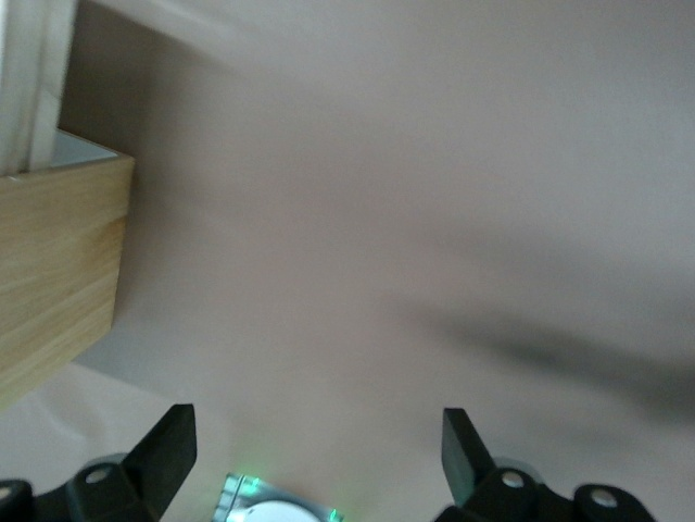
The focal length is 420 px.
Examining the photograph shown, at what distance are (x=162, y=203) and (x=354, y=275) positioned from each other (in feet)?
0.83

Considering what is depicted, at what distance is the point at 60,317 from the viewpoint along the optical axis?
1.546 ft

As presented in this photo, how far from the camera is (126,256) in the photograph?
0.55 m

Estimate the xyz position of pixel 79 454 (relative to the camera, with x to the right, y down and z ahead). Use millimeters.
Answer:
(-454, 321, 699)

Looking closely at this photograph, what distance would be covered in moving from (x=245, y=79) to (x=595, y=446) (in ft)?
2.06

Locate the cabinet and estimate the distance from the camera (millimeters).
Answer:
[54,272], 435 millimeters

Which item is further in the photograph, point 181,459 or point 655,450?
point 655,450

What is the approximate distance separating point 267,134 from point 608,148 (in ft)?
1.18

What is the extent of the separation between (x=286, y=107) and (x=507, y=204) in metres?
0.26

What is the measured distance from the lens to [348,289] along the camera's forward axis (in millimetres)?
521

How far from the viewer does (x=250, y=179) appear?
489mm

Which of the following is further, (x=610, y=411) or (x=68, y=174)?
(x=610, y=411)

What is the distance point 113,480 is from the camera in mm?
103

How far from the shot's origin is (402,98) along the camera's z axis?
43.6cm

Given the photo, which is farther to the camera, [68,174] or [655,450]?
[655,450]

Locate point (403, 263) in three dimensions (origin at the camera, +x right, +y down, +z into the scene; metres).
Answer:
(0.063, 0.001, 0.499)

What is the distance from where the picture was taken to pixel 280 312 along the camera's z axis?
0.55 meters

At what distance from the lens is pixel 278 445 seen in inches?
24.78
